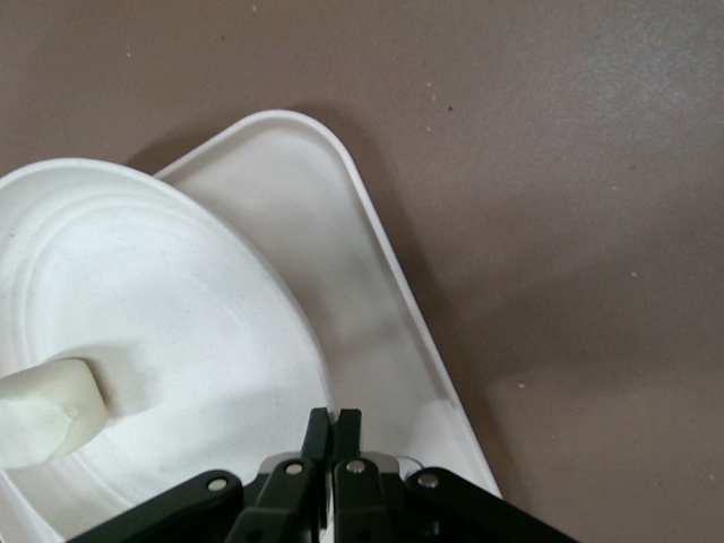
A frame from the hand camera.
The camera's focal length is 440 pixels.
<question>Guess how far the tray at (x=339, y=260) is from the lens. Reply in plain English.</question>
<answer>18.3 centimeters.</answer>
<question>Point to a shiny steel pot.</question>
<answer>This photo doesn't show any shiny steel pot.</answer>
